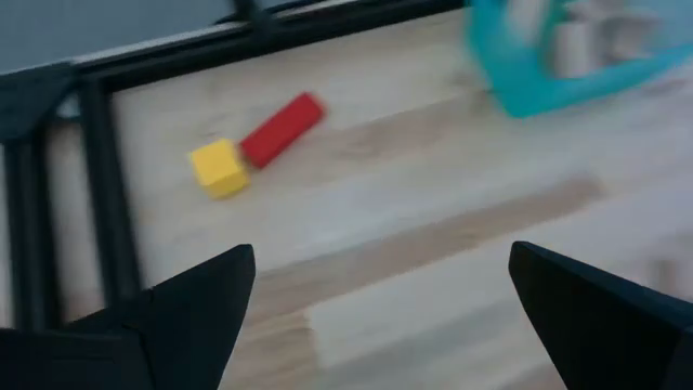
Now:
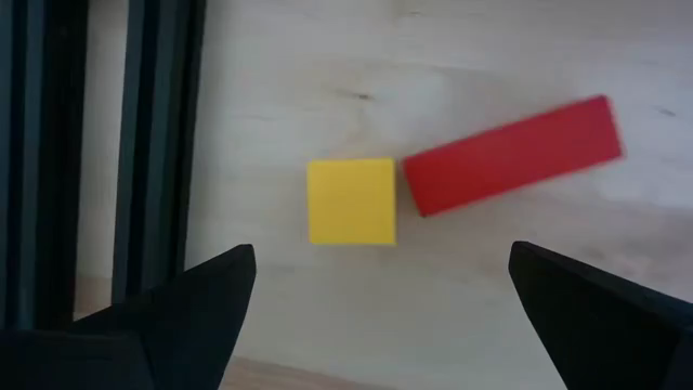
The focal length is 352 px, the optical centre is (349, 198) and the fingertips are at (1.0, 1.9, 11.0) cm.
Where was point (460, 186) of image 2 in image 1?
[268, 145]
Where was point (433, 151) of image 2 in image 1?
[250, 135]
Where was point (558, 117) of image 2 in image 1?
[292, 106]
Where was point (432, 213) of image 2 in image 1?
[264, 166]
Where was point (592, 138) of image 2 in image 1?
[310, 109]
